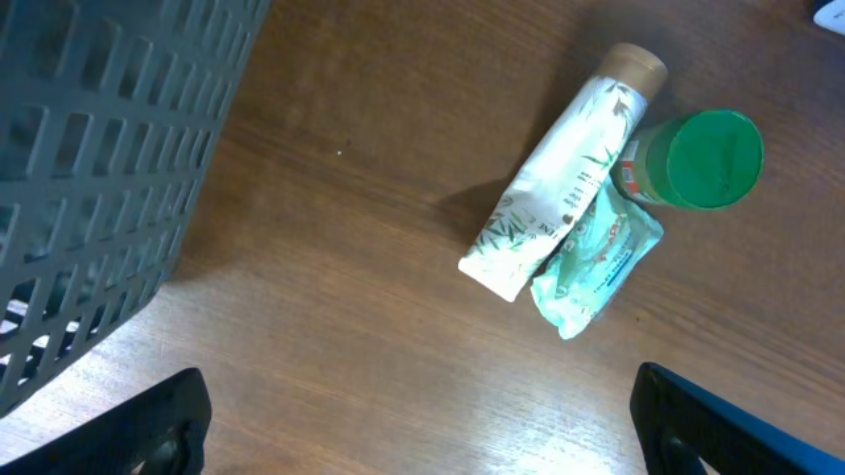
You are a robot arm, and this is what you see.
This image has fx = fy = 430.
Counting everything to the gripper's right as seen by the camera, is the packet at pixel (x=617, y=232) one of the things counted? -> Yes.
Would lifting the grey basket at pixel (x=122, y=67) straight up in the picture leave it on the left side of the image? -> Yes.
Splitting the photo into two halves along a vertical line through the gripper, is the packet at pixel (x=617, y=232) found in the right or left part? -> Right.
